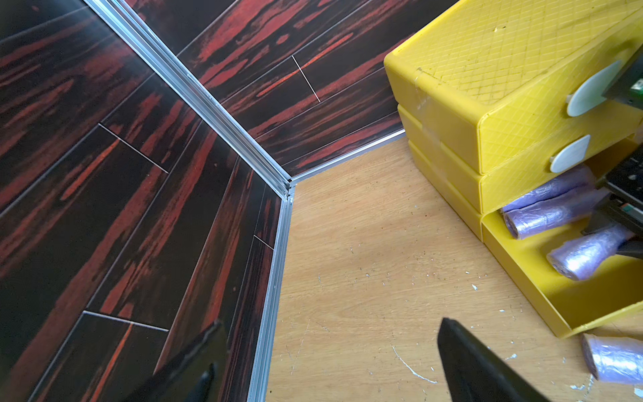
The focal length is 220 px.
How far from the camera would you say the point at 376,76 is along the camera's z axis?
47.2 centimetres

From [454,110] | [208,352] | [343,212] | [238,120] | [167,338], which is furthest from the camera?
[238,120]

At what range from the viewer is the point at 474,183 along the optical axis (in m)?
0.250

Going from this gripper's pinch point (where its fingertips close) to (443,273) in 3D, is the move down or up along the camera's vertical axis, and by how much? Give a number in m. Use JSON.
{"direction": "down", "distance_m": 0.050}

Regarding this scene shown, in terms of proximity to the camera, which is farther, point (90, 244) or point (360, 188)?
point (360, 188)

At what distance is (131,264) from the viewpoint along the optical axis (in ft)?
1.087

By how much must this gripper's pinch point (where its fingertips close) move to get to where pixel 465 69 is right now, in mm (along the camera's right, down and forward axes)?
(139, -180, 137)

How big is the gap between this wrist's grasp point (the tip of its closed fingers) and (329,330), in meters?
0.333

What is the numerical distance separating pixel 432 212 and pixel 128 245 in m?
0.493

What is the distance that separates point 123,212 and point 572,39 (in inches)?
21.77

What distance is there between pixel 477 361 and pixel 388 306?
0.315 metres

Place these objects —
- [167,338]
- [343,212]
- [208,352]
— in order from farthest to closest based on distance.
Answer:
[343,212] → [167,338] → [208,352]

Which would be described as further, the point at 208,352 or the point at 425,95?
the point at 425,95

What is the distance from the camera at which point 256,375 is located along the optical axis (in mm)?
432

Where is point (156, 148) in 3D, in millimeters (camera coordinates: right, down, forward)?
(-312, -92, 406)

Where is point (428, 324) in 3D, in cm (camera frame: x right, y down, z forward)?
(14.2, 16.3, 32.3)

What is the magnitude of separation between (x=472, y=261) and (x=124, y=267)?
1.672 ft

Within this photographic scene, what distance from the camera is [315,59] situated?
17.71 inches

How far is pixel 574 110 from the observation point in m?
0.196

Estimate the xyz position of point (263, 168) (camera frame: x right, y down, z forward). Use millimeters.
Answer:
(-186, -92, 633)

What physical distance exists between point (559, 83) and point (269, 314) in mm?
533

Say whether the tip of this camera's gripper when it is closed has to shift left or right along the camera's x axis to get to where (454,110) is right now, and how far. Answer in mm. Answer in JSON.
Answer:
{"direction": "right", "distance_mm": 120}

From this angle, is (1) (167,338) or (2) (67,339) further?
(1) (167,338)

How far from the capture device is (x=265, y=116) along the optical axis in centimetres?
54.8

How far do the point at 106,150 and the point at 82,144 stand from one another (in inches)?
1.02

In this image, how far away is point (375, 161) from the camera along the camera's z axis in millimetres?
548

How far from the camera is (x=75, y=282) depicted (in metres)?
0.277
